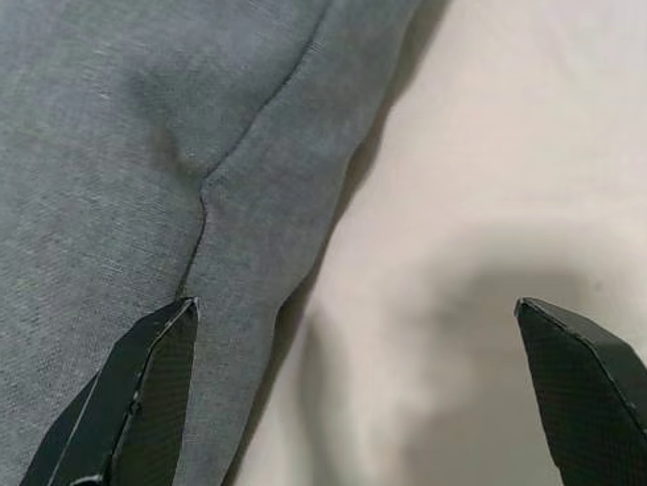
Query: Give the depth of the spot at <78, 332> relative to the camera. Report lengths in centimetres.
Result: 12.9 centimetres
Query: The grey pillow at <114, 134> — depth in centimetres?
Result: 13.3 centimetres
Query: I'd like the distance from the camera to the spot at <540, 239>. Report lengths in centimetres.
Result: 18.3 centimetres
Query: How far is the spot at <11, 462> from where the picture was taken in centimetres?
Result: 12.7 centimetres
